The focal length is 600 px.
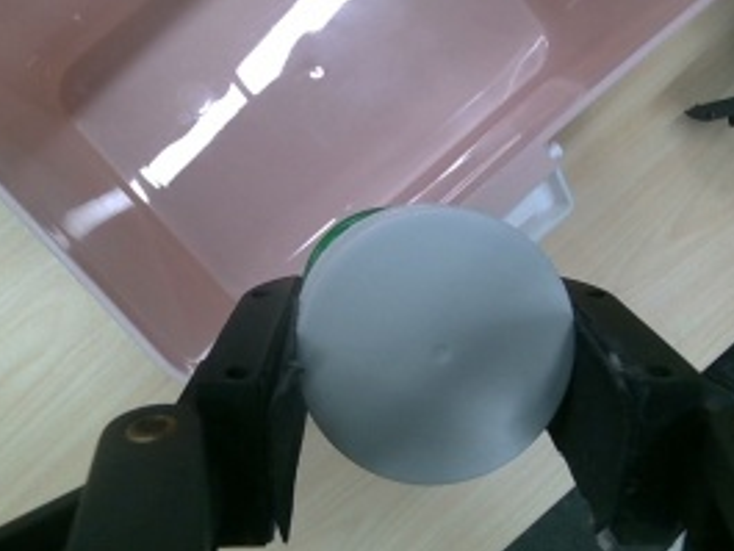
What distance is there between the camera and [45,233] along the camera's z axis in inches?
6.26

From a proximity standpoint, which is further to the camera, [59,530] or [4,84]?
[4,84]

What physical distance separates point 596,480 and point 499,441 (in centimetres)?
1.4

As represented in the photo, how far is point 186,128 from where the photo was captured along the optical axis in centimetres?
28.3

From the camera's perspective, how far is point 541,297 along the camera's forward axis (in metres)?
0.085

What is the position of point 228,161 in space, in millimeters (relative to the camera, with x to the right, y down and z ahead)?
(-66, -54, 287)

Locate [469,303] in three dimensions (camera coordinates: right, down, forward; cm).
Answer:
(1.4, 0.4, 8.4)

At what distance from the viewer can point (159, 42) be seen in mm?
277

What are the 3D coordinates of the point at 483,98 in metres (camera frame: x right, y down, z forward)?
(0.058, -0.088, 0.299)

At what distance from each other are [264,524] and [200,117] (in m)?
0.242

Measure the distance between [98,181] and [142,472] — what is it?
216mm

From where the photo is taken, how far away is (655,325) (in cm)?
32.6

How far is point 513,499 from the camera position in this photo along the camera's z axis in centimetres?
32.7

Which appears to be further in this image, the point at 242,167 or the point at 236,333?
the point at 242,167

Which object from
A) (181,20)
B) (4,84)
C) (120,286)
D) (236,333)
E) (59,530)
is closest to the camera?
(59,530)

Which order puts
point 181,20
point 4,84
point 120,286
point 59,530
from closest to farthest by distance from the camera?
point 59,530 → point 120,286 → point 4,84 → point 181,20

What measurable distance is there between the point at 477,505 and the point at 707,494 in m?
0.278

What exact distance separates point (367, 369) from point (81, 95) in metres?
0.250

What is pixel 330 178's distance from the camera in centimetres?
29.4

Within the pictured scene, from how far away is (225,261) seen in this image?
0.292m

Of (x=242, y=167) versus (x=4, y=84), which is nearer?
(x=4, y=84)

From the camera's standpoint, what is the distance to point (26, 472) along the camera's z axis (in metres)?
0.290

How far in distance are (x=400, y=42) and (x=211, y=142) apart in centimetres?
10.2
